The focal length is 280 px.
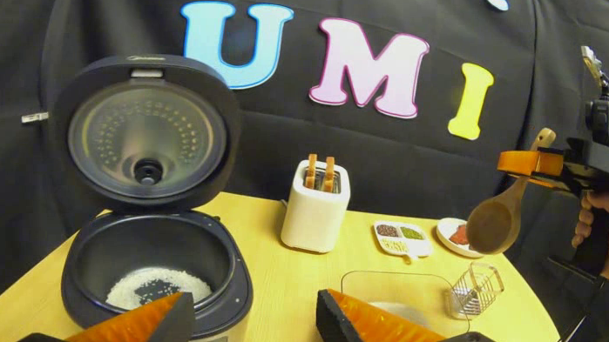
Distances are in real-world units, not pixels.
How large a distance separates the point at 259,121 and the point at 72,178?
581mm

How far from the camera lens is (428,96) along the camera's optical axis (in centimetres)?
79.6

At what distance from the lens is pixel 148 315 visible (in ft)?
0.327

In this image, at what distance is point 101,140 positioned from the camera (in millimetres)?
281

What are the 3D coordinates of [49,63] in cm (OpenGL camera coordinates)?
(-83.9, 42.5, -57.5)

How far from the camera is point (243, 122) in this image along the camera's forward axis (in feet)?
2.630

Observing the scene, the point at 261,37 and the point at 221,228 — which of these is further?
the point at 261,37

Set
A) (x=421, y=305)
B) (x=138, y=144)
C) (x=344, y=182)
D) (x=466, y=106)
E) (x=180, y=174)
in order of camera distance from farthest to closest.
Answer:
(x=466, y=106) > (x=344, y=182) > (x=421, y=305) > (x=180, y=174) > (x=138, y=144)

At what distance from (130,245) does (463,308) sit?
0.629m

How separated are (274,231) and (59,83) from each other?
91.5 centimetres

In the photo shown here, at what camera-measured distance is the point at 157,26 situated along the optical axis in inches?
27.03

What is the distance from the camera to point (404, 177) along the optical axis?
2.904 feet

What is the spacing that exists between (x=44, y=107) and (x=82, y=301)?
874 millimetres

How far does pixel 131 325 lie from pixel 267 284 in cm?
42.7

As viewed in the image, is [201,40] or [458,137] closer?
[201,40]

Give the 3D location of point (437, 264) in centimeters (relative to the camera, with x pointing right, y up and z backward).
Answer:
(35.1, -26.7, -62.2)

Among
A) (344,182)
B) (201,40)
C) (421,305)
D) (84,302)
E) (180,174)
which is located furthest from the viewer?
(201,40)

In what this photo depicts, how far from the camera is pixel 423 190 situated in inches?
35.49

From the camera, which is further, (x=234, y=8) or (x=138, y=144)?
(x=234, y=8)

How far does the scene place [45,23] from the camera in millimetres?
489

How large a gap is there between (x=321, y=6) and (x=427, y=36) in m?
0.345

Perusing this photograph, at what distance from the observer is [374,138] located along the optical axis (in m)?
0.840

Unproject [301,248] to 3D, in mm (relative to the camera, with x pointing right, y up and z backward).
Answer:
(-4, -200, -613)
